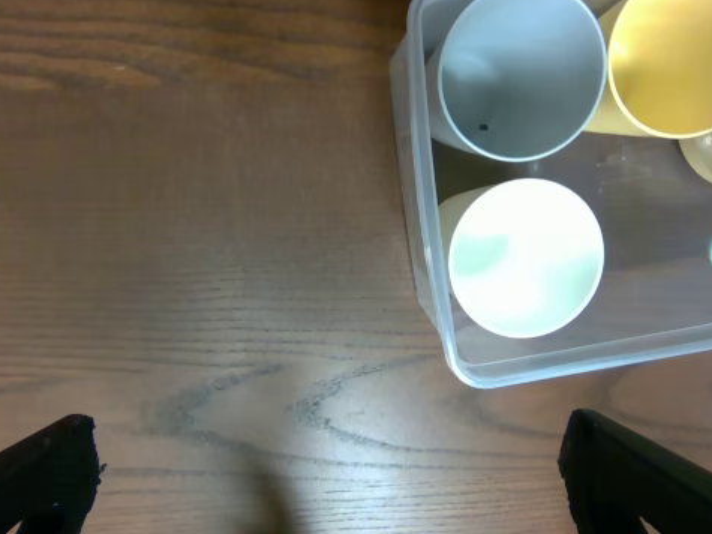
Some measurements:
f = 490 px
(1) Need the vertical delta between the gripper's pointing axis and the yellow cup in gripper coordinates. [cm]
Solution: up by 6.7
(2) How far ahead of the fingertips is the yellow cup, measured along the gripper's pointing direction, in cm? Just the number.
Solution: 18.7
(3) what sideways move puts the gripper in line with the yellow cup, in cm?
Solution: right by 18.2
